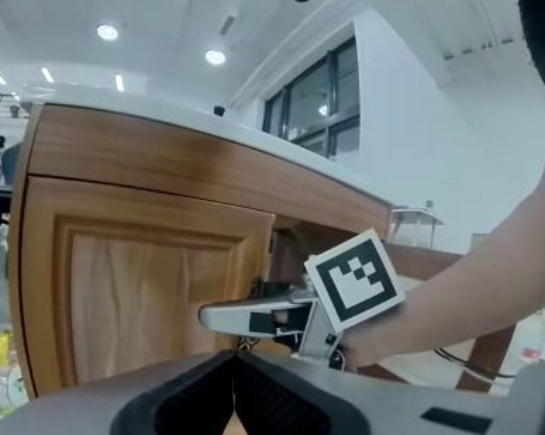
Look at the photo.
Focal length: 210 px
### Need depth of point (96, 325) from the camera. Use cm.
About 16 centimeters from the camera.

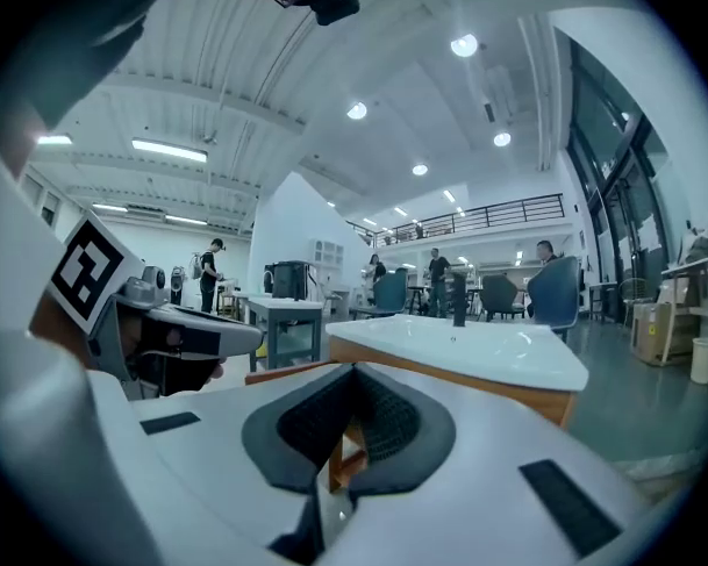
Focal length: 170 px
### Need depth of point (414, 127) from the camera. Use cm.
About 380 centimeters from the camera.

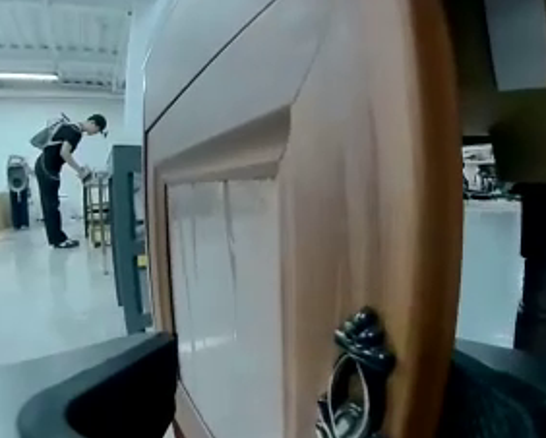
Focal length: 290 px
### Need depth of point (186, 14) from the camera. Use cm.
About 15 centimeters from the camera.

